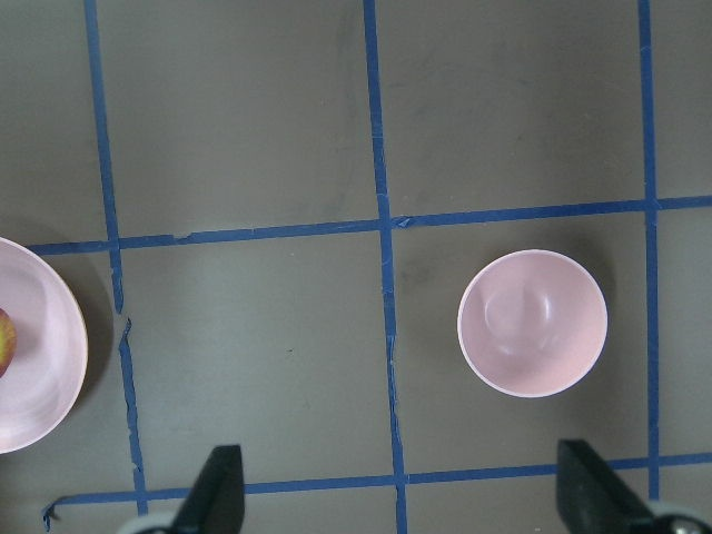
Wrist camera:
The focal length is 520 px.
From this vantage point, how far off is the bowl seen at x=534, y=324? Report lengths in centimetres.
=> 45.8
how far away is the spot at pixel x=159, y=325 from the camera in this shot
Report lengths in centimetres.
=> 46.5
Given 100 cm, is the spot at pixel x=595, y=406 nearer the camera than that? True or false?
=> true
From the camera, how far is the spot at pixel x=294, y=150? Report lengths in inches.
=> 17.7
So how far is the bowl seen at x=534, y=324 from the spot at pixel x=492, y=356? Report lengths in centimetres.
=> 4.8
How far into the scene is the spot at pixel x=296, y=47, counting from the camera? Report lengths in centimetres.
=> 44.1
